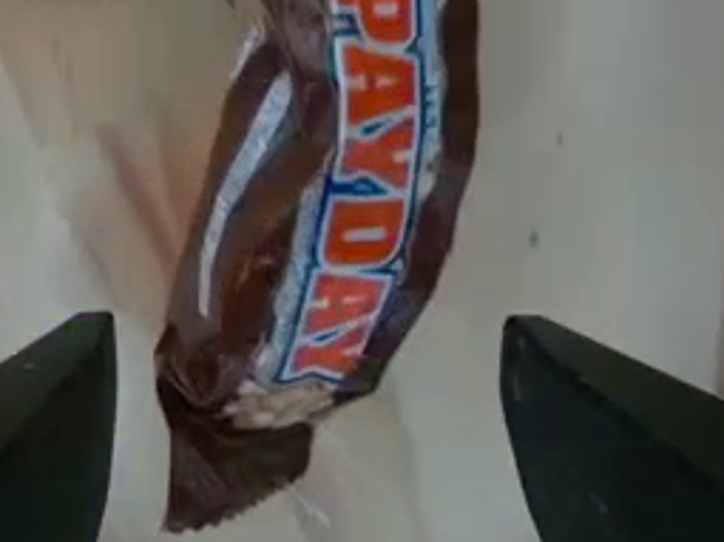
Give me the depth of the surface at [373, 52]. 110 millimeters
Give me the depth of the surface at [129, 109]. 127 millimeters
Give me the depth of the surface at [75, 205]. 130 millimeters
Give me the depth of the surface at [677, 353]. 210 millimeters
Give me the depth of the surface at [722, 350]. 216 millimeters
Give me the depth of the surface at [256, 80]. 117 millimeters
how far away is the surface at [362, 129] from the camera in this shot 111 millimeters
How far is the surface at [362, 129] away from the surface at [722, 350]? 135 millimeters
